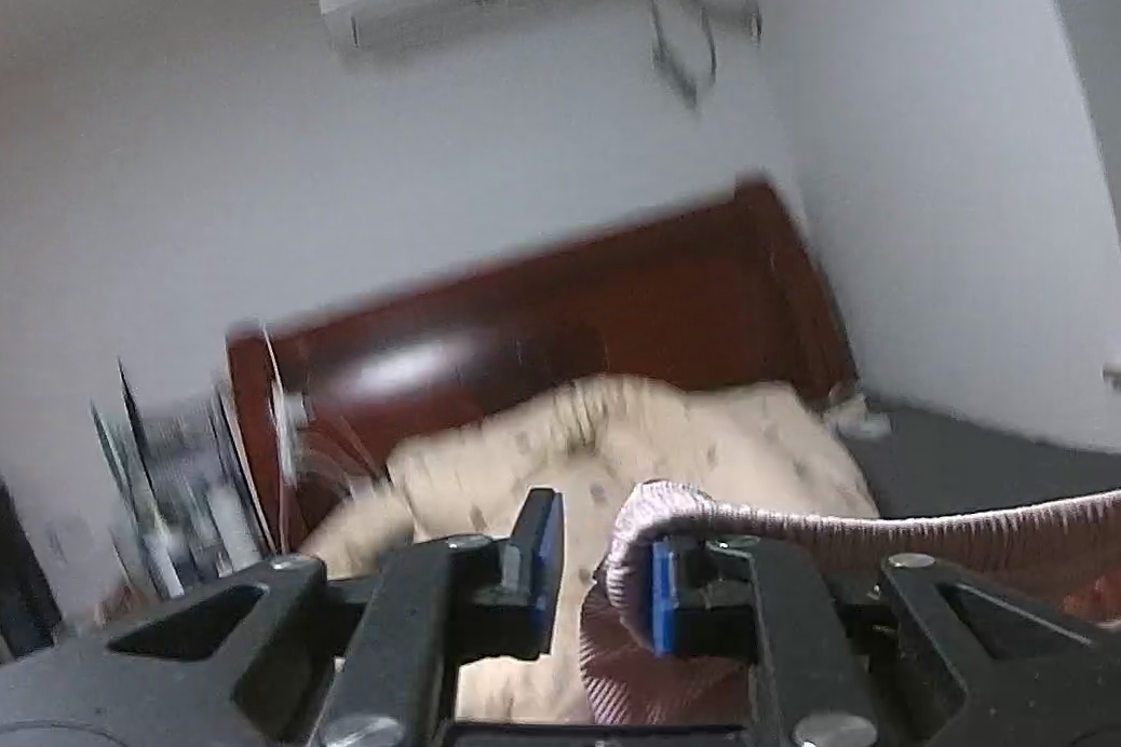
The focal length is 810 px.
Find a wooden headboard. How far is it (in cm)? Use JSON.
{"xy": [708, 295], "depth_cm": 195.8}
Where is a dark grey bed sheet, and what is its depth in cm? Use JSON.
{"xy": [937, 465], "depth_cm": 130.1}
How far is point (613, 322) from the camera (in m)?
1.93
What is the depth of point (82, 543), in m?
1.83
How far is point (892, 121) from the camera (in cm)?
150.9
